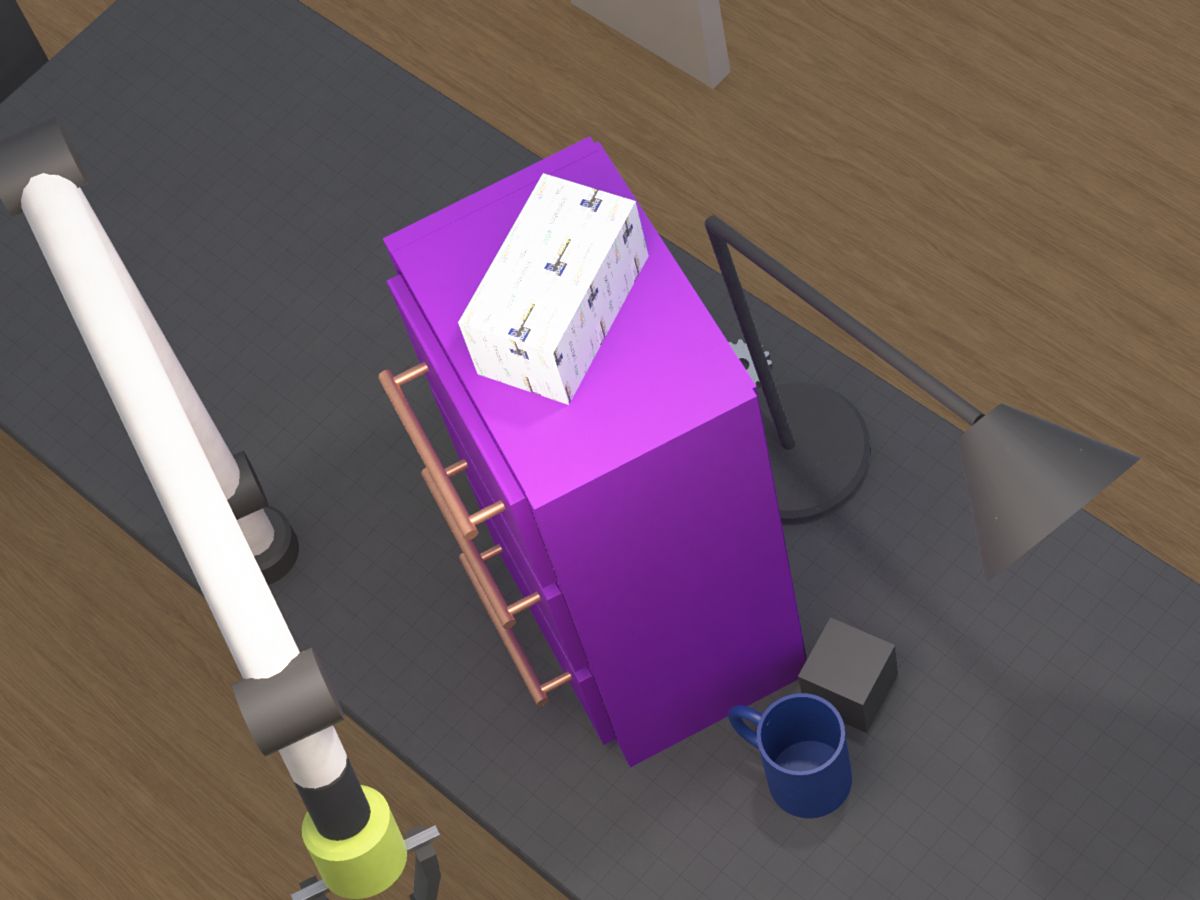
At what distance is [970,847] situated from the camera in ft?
6.24

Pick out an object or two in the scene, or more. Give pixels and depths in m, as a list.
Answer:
- block (850,672): 1.929 m

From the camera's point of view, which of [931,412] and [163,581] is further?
[163,581]

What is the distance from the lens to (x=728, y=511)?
1716 millimetres

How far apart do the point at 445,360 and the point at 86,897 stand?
1.52 m

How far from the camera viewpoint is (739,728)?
6.362 feet

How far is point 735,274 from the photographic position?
6.300ft

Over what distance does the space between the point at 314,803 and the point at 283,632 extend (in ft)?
0.43

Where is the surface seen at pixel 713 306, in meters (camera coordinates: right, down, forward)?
(0.105, -0.132, 2.196)

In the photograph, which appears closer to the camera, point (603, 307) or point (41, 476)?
point (603, 307)

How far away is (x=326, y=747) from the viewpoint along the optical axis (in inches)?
62.25

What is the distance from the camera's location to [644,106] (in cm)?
344.7

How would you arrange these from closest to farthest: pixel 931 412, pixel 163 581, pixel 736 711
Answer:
pixel 736 711 < pixel 931 412 < pixel 163 581

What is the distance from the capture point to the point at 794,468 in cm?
207.8

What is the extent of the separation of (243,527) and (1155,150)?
169.2 centimetres

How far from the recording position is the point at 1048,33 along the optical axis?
3401mm

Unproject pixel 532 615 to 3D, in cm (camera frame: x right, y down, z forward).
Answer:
(-5.9, 14.4, 206.6)
